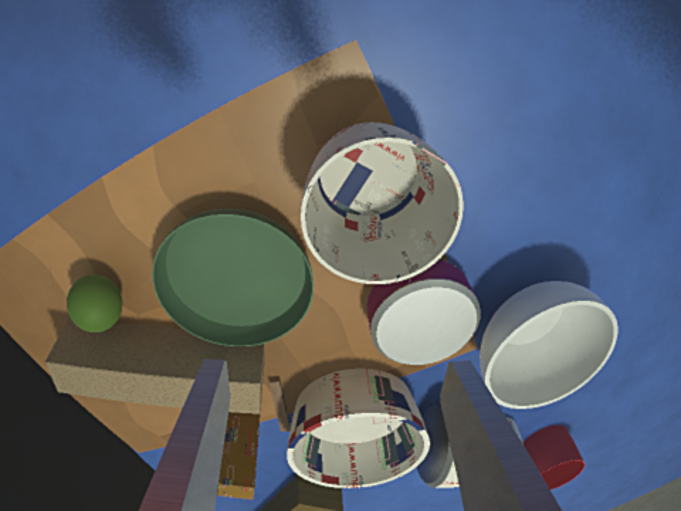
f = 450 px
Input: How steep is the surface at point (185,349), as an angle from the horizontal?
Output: around 90 deg
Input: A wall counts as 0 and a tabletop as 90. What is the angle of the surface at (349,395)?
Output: around 7 deg
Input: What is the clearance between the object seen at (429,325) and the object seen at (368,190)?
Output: around 0.036 m
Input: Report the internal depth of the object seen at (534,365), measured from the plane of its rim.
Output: around 0.053 m
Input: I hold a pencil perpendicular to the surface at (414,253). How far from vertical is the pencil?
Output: around 85 deg
